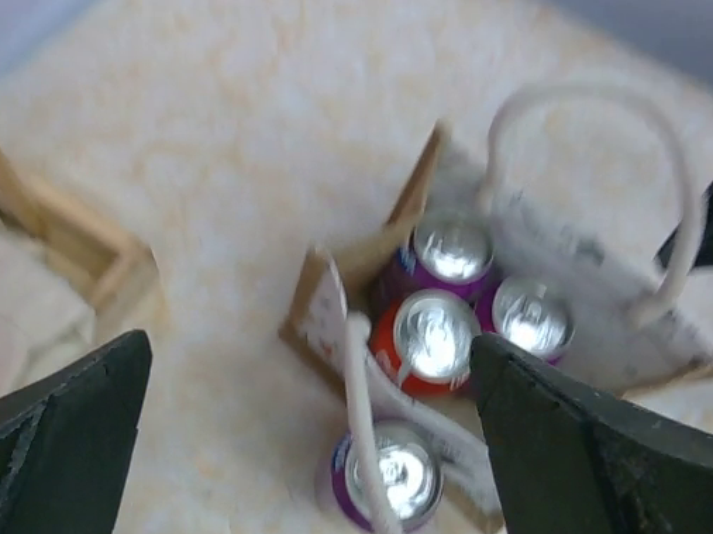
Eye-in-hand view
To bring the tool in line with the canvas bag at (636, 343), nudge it right.
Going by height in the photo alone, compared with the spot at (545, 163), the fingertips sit lower.
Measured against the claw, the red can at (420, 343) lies right.
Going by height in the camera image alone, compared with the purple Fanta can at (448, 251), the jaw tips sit lower.
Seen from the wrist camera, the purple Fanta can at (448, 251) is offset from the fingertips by 9 centimeters right.
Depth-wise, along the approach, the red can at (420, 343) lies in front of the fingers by 10 centimeters.
